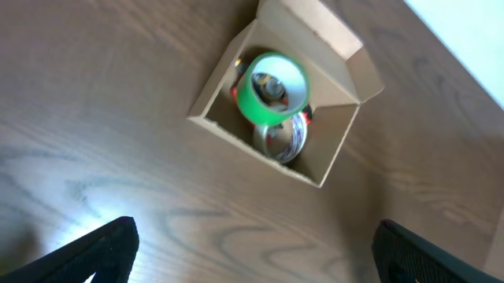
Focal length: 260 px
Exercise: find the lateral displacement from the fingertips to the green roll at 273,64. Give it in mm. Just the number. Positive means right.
26
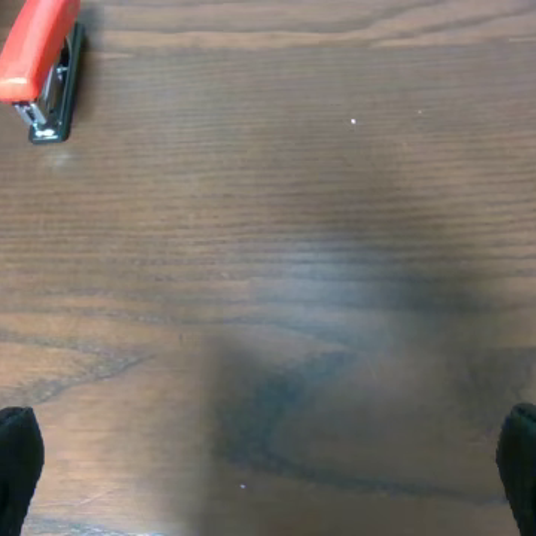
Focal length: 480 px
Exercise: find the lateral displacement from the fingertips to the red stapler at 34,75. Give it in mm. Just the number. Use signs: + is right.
-109
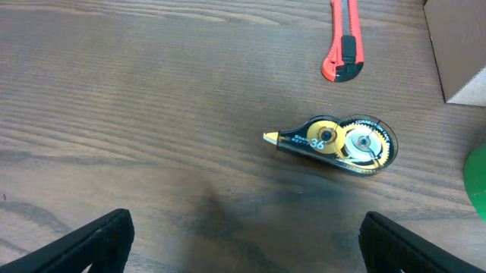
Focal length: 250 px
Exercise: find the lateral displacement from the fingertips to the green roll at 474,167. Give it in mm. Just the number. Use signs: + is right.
170
